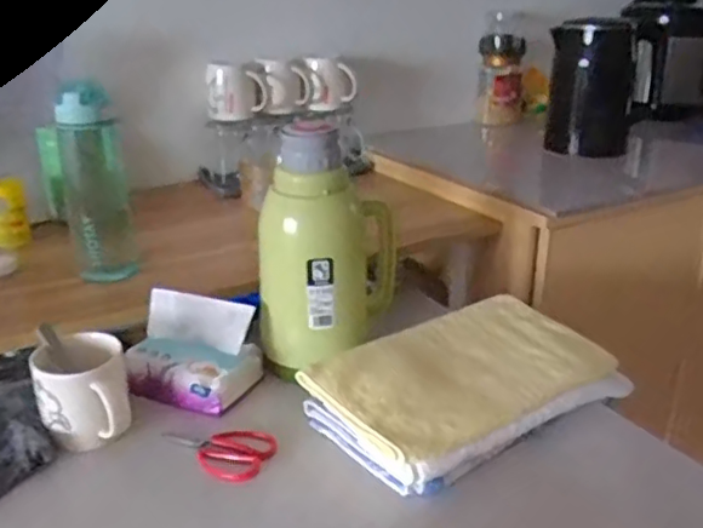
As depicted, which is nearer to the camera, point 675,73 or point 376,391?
point 376,391

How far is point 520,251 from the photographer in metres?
1.056

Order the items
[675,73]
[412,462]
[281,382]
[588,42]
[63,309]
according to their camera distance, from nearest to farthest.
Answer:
[412,462], [281,382], [63,309], [588,42], [675,73]

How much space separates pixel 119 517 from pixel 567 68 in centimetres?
102.3

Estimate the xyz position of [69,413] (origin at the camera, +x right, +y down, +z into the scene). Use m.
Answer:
(-0.274, 0.145, 0.685)

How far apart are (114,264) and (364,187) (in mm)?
572

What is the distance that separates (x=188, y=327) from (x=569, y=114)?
81.2 centimetres

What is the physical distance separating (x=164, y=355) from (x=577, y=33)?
2.840 ft

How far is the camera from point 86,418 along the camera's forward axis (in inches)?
27.12

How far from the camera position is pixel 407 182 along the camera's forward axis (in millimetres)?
1236

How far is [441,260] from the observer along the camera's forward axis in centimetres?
119.5

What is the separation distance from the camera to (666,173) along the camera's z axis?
1.515m

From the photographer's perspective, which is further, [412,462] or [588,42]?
[588,42]

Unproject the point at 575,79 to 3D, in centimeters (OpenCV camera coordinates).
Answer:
(39.0, -32.2, 122.9)

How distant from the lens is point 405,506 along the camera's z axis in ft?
2.113

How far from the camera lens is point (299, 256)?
77.6 centimetres

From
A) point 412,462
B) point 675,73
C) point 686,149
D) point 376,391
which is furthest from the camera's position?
point 686,149

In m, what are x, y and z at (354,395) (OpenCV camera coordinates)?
(0.003, 0.129, 0.693)

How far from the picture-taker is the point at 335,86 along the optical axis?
49.20 inches

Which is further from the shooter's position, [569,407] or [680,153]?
[680,153]

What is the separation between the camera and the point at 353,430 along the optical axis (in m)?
0.679

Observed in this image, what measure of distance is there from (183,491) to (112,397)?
0.115m

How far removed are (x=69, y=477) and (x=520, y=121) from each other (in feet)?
3.780
